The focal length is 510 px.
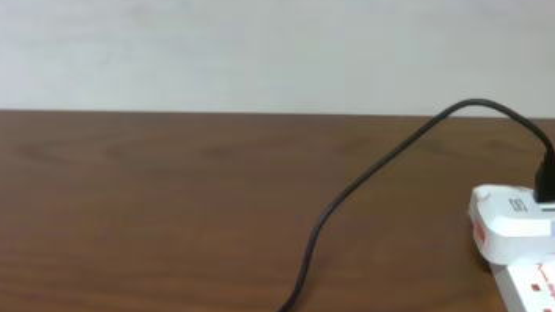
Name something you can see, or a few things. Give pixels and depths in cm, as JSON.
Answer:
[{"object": "white adapter", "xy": [519, 217], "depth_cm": 31.2}]

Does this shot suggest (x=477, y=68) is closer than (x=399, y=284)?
No

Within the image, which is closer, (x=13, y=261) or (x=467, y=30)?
(x=13, y=261)

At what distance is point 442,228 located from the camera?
39.7 cm

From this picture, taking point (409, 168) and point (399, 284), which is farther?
point (409, 168)

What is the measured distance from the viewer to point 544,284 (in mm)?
287

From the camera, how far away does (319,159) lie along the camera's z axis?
51.3 cm

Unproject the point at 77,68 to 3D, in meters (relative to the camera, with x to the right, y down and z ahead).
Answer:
(-0.229, -0.101, 0.631)

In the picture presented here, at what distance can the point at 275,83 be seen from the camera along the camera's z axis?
0.613 metres

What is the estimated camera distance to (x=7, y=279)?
0.382 meters

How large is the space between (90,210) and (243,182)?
0.133m

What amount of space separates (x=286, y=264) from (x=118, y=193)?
0.615 feet

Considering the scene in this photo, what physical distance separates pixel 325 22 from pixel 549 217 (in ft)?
1.142

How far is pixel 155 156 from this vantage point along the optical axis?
0.541 metres

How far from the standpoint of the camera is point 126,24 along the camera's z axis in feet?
1.972

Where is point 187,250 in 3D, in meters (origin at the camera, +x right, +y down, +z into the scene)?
(-0.068, 0.072, 0.395)

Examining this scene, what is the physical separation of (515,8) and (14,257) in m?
0.535

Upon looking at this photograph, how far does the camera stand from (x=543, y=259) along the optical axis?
30.5 centimetres
